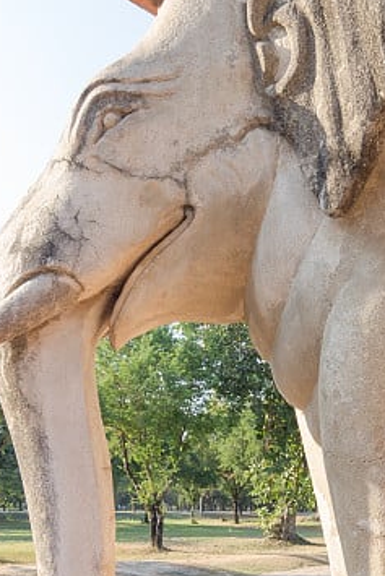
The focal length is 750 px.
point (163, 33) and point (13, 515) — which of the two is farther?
point (13, 515)

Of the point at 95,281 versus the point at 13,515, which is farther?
the point at 13,515

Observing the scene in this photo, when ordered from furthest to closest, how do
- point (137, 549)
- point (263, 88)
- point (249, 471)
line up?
point (137, 549) > point (249, 471) > point (263, 88)

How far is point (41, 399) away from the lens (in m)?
1.68

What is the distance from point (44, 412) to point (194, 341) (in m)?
16.9

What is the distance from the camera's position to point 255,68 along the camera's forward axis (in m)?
1.80

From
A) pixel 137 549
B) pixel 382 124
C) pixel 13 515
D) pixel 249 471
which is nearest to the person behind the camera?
pixel 382 124

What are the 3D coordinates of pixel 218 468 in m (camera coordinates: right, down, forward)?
(1.10, 7.72, 31.32)

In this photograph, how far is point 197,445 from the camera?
21.5 metres

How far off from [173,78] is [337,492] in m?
1.00

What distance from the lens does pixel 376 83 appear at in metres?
1.49

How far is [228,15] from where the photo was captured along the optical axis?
1.86 m

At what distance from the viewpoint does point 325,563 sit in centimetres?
1653

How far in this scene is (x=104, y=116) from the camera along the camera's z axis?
5.83ft

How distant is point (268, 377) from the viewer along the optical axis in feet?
49.0

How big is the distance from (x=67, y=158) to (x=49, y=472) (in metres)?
0.71

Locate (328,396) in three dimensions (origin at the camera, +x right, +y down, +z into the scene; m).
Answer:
(0.28, 0.22, 1.49)

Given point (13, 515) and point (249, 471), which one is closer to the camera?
point (249, 471)

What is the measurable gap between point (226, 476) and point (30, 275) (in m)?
32.7

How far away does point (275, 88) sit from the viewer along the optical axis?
1.75 meters

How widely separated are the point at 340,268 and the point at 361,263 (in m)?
0.05

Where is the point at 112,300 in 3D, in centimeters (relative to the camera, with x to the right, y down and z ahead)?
(-18, 4, 178)

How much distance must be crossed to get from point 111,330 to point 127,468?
67.4 ft
